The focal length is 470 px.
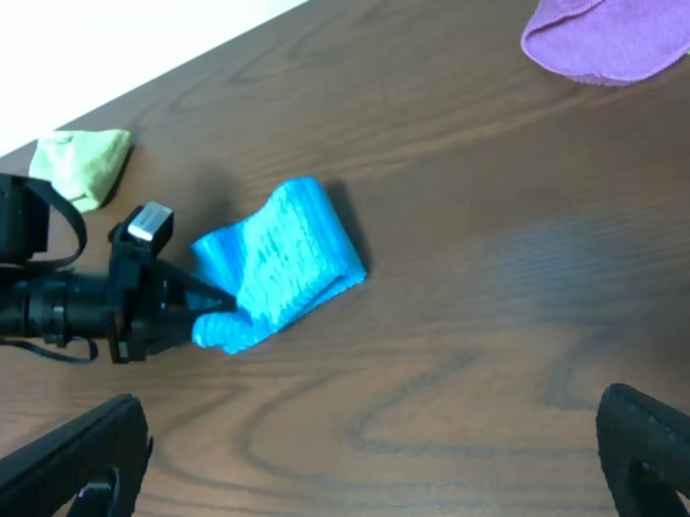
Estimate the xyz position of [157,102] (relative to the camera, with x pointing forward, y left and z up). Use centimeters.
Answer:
(70.5, 28.1, 23.4)

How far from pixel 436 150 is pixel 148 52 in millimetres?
549

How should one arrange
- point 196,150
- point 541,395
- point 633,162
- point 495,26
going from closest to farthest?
point 541,395, point 633,162, point 495,26, point 196,150

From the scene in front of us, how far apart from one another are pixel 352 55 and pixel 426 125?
6.51 inches

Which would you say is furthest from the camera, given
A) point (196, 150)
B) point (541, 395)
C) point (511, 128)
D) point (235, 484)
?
point (196, 150)

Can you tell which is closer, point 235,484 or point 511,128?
point 235,484

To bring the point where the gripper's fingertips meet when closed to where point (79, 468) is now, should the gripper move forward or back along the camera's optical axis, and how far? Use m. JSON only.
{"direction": "back", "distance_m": 0.019}

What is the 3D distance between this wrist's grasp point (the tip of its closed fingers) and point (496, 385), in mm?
227

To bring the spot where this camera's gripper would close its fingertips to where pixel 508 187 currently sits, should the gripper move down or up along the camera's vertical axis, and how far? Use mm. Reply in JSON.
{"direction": "up", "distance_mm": 90}

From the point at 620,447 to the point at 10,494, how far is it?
0.321 feet

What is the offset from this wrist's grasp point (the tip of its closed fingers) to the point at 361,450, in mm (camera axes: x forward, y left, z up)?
(224, -8, -97)

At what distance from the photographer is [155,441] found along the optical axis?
0.408 metres

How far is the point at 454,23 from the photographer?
0.475m

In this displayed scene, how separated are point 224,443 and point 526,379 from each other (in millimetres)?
237

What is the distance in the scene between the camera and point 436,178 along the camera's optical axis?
0.394m

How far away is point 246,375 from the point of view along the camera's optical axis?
1.293ft

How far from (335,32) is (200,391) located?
441mm

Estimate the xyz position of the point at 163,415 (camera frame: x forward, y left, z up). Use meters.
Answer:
(0.418, 0.161, -0.140)

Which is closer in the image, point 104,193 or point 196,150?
point 196,150

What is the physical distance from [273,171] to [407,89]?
16.2 cm

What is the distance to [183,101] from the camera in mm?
669

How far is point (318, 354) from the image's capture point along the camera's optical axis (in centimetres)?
37.0

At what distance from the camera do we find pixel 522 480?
0.265 metres

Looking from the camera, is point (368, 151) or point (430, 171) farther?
point (368, 151)

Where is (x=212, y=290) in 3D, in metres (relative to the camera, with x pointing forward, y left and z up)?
(0.408, 0.115, -0.028)

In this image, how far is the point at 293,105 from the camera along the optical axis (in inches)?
21.23

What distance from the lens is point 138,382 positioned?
1.478ft
